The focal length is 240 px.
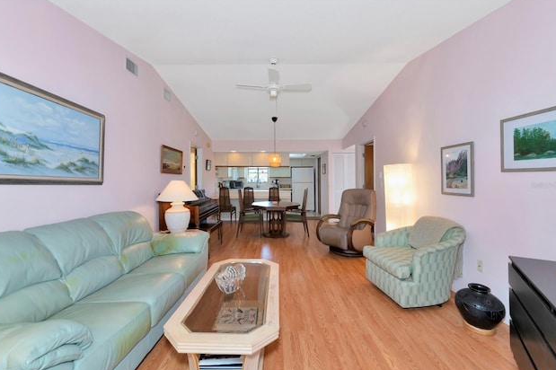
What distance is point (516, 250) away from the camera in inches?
79.5

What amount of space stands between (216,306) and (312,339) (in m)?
0.83

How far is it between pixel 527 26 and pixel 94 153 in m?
3.92

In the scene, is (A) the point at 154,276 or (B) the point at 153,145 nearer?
(A) the point at 154,276

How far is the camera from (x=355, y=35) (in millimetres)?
2569

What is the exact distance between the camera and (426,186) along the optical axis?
315 cm

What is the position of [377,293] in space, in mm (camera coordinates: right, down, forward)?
(1119, 1216, 2695)

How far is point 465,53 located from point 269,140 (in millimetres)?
4719

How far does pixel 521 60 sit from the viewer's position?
195 centimetres

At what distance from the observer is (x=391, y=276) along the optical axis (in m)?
2.43

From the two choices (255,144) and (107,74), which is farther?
(255,144)

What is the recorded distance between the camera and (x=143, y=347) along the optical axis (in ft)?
5.41

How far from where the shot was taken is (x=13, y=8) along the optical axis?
5.36ft

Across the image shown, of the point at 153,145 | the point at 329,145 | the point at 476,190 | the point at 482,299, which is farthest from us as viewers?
the point at 329,145

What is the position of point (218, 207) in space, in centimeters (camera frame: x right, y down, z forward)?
(-130, 48, 522)

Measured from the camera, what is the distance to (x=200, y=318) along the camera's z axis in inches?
57.5

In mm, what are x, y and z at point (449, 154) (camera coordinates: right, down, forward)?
(1944, -352, 2727)

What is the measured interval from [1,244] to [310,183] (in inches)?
314

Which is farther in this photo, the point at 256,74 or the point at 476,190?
the point at 256,74

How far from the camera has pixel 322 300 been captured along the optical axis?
99.0 inches

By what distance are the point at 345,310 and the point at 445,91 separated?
8.68 ft

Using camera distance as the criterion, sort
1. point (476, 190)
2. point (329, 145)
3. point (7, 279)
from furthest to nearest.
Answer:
point (329, 145)
point (476, 190)
point (7, 279)

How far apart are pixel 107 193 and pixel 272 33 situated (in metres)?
2.45
